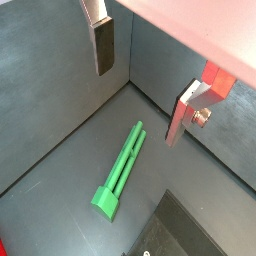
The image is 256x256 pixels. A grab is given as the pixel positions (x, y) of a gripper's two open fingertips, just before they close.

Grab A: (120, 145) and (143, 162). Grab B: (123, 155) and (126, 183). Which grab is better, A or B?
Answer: A

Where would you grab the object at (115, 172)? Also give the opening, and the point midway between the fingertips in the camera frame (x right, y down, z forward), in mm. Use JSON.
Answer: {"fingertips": [[115, 162], [135, 175]], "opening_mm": 43, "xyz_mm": [1, 56, 298]}

